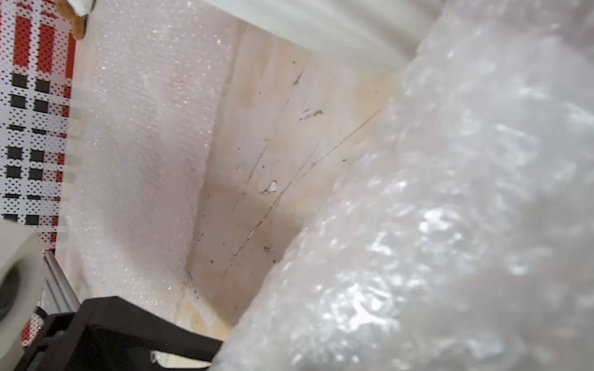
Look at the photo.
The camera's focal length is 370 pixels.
In the depth comparison of the point at 80,256 and the point at 82,314, the closer one is the point at 82,314.
Measured from the camera, the point at 158,156 is 332 mm away.
From where the picture was taken, the point at 54,30 is about 587 mm away.
The estimated distance from the point at 82,314 to the point at 29,306 is 65 mm.
Relative to the camera, the point at 181,19 sits at a depth of 323 mm.
In camera coordinates, the point at 29,306 has a depth of 103 mm.
Seen from the camera, the point at 296,121 lies at a depth of 220 mm.
In the real scene, the point at 296,121 and the point at 181,19 are separated by 173 mm, point to point.
